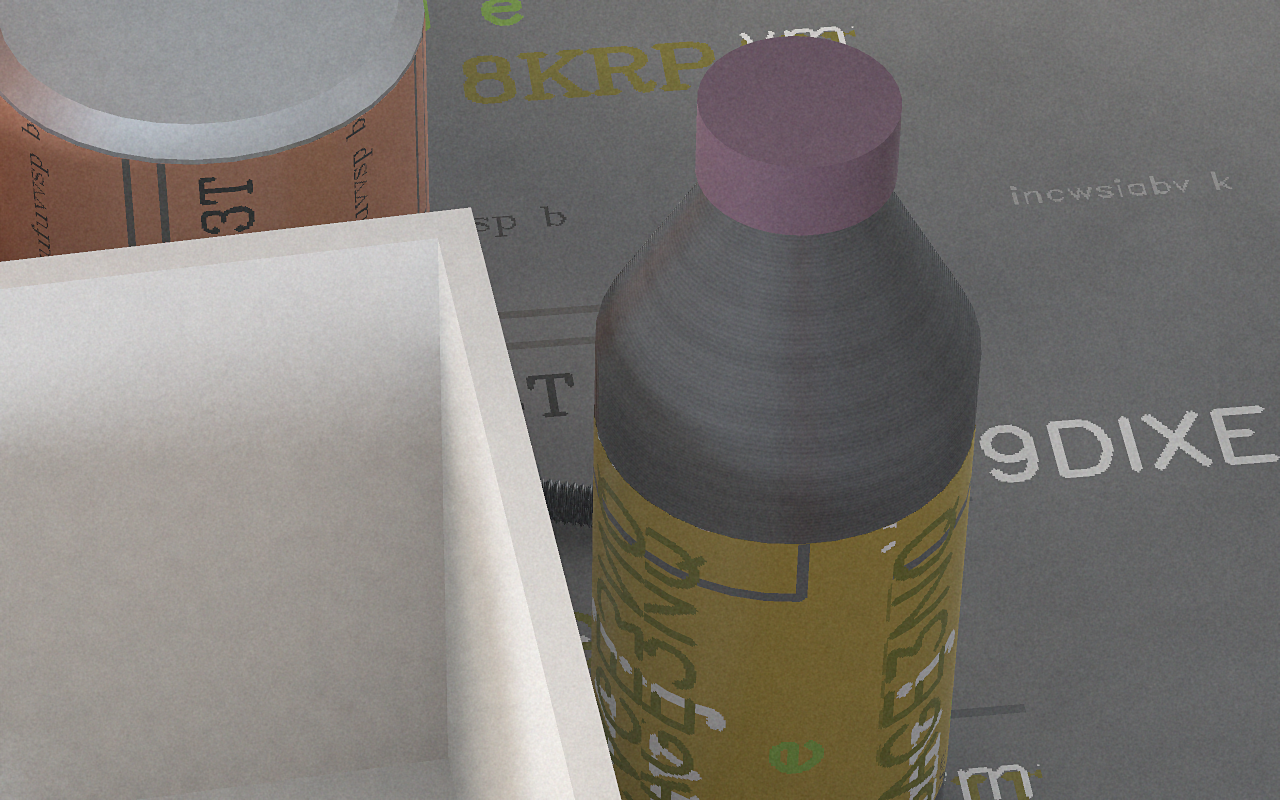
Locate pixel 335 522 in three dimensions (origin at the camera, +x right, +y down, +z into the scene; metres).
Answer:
(-0.049, 0.020, 0.761)

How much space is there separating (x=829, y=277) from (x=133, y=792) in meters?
0.169

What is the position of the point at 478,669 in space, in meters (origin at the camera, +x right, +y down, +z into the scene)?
(-0.025, 0.042, 0.740)

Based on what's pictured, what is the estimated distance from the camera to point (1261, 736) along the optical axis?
814mm

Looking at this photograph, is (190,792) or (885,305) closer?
(885,305)

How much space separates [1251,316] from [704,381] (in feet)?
0.700

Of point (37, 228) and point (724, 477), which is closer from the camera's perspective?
point (724, 477)

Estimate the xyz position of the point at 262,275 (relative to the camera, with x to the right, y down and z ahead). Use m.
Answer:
(-0.057, -0.019, 0.722)

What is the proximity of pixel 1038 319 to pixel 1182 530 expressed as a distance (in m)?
0.060

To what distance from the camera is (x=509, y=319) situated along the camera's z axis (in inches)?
34.97

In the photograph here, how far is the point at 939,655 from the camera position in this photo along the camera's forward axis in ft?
2.477

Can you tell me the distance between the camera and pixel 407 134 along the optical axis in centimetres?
78.4

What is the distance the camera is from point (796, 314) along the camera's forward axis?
0.700 meters

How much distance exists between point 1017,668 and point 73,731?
0.164m

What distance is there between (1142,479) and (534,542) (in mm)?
212

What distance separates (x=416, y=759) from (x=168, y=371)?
10.2 centimetres

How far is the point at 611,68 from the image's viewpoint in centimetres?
94.2

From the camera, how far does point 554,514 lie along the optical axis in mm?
842

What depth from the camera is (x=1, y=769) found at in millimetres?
785

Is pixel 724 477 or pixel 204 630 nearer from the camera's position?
pixel 724 477

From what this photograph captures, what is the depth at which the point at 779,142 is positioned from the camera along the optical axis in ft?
2.260
